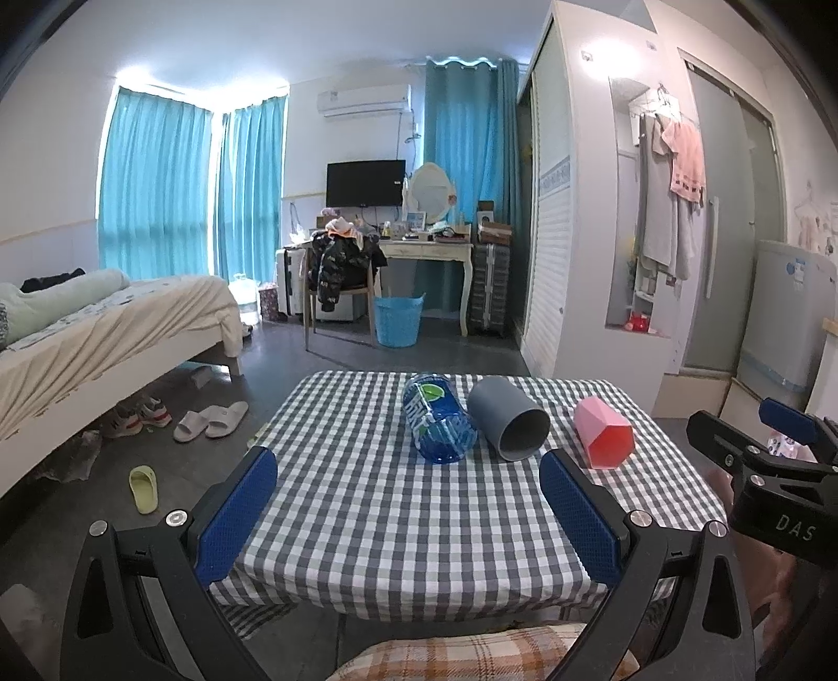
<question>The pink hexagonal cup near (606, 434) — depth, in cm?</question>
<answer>Roughly 30.4 centimetres.</answer>
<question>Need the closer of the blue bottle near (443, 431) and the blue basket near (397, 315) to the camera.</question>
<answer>The closer one is the blue bottle.</answer>
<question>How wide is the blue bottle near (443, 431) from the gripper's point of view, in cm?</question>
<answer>Looks like 5.8 centimetres.</answer>
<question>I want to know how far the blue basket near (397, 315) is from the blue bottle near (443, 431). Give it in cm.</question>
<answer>About 179.7 centimetres apart.</answer>
